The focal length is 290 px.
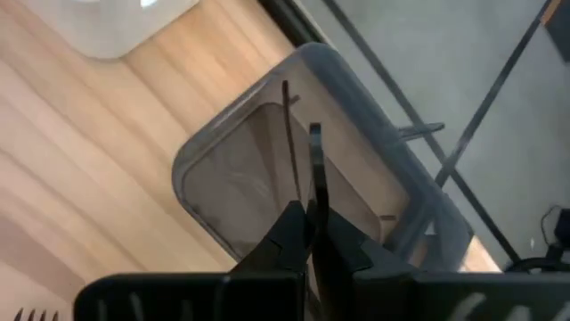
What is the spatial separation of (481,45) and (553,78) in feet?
2.999

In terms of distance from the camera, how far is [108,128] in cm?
20.0

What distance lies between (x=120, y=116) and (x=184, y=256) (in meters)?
0.110

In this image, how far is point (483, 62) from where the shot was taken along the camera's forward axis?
189.2 centimetres

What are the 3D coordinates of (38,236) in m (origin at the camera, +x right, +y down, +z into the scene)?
(-0.149, 0.046, 0.175)

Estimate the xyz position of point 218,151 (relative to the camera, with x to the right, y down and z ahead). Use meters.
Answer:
(-0.051, -0.008, 0.229)

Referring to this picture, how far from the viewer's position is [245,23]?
0.259 meters

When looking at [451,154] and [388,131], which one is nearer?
[388,131]

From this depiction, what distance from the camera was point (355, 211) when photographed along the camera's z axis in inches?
10.98

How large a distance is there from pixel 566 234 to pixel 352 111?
2.520 meters

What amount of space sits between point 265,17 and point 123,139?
6.56 inches

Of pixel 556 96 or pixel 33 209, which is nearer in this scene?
pixel 33 209

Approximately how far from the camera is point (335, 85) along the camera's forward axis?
0.275 m

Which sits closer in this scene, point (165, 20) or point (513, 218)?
point (165, 20)

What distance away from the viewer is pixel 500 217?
1.745m

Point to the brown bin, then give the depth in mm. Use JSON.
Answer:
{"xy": [250, 179], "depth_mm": 236}

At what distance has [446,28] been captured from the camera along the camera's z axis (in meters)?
1.773

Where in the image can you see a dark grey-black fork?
(313, 169)

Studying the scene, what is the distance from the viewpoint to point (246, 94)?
0.245m
